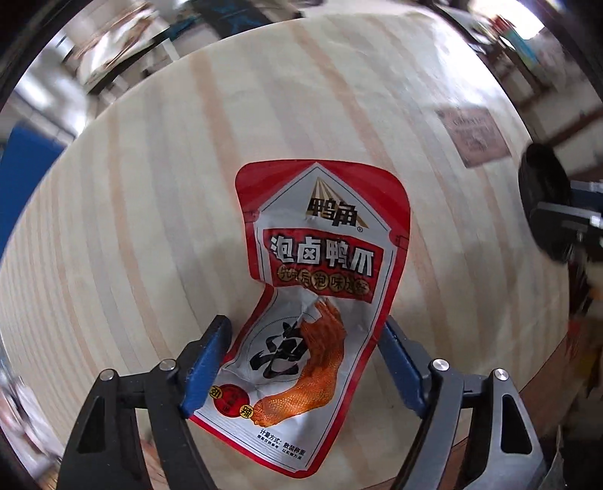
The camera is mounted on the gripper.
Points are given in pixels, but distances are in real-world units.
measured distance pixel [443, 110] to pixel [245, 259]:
223mm
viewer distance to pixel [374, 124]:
157mm
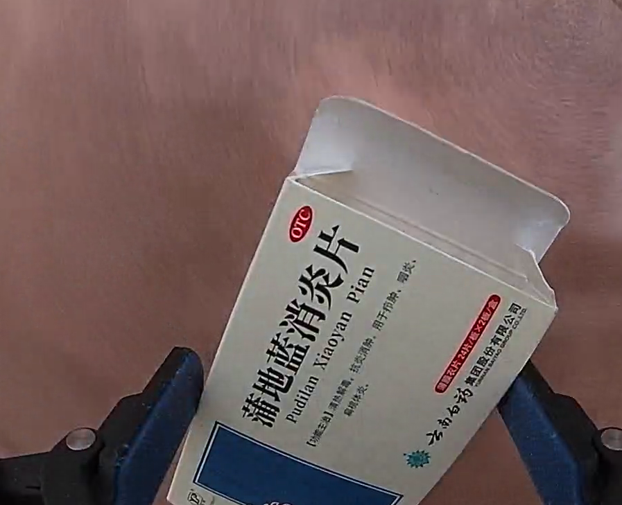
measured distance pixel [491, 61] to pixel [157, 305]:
191mm
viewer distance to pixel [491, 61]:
154mm
